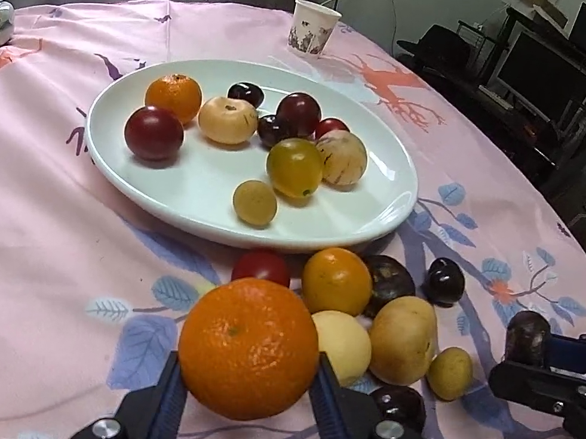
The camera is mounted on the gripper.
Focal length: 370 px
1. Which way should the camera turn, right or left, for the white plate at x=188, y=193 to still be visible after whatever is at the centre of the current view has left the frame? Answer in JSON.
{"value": "left"}
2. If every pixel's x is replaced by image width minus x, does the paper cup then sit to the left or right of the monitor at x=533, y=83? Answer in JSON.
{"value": "right"}
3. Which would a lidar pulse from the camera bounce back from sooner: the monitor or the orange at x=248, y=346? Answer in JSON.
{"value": "the orange"}
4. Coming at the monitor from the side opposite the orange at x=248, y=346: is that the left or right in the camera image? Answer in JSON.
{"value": "right"}
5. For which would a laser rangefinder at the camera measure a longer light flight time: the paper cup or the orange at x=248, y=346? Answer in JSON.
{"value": "the paper cup"}
